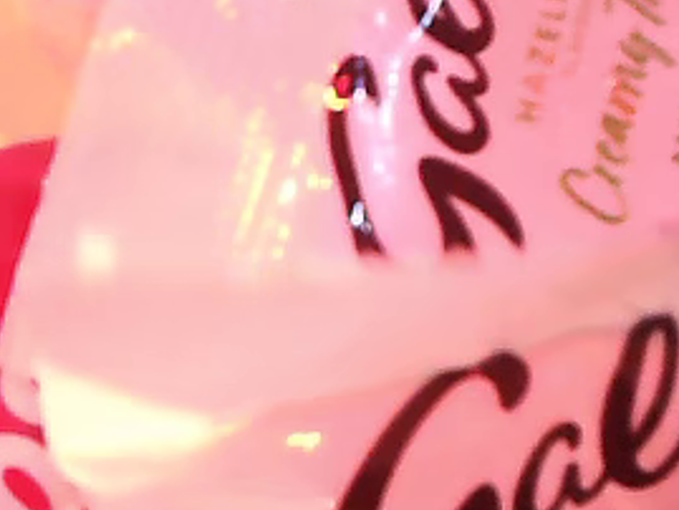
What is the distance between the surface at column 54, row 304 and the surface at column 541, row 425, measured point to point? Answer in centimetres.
5.4
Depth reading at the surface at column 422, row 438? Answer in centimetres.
11.9
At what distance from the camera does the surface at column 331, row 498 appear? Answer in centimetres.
11.7
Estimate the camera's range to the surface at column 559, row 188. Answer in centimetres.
13.6
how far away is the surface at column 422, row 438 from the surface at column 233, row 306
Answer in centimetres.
2.5
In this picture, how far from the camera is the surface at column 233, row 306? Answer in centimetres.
12.4
